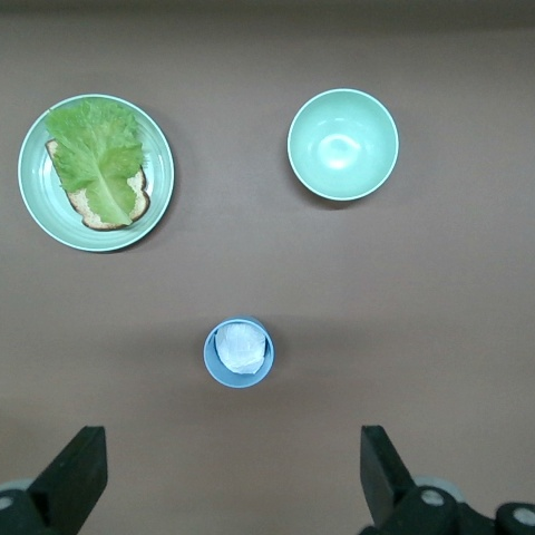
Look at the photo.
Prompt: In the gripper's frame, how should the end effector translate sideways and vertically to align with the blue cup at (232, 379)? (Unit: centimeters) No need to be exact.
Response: Left by 3 cm, down by 11 cm

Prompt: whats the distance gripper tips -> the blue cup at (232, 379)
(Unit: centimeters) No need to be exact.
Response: Approximately 39 cm

